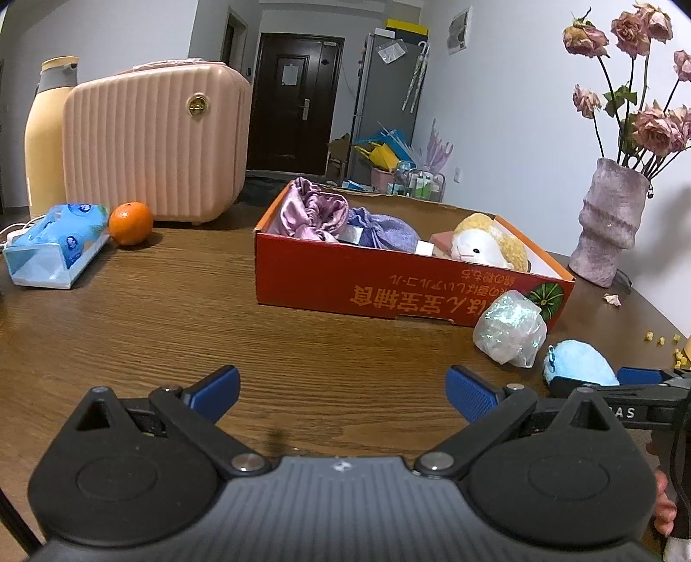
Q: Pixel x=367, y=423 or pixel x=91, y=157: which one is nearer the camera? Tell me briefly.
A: Should be pixel x=367, y=423.
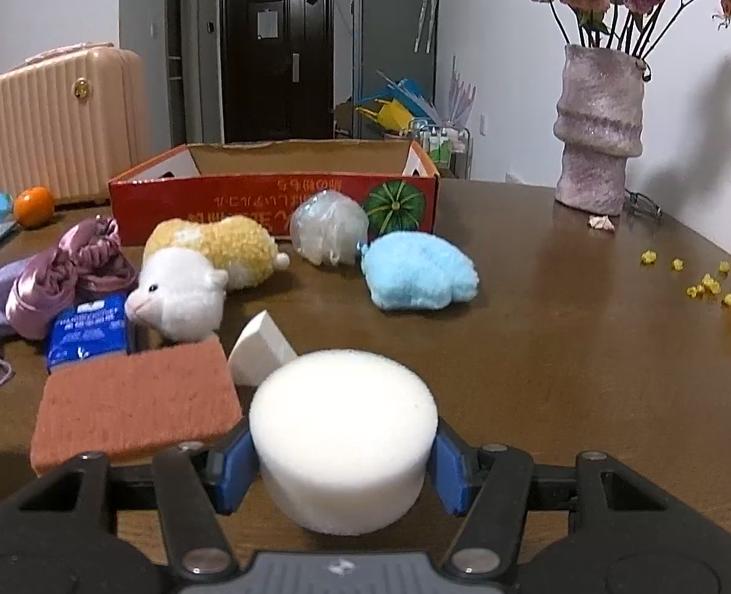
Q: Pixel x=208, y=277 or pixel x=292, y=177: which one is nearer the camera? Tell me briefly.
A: Should be pixel x=208, y=277.
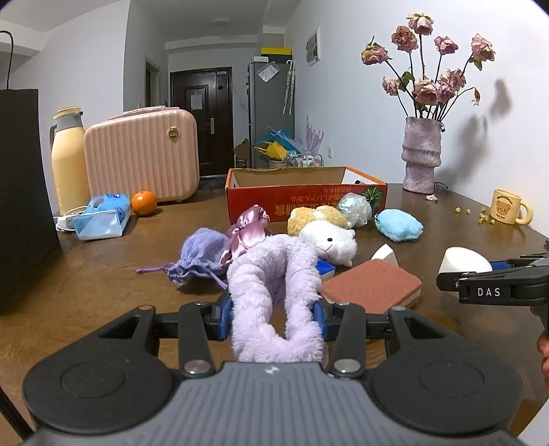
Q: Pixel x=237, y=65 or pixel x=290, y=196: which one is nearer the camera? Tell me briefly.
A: Should be pixel x=290, y=196.
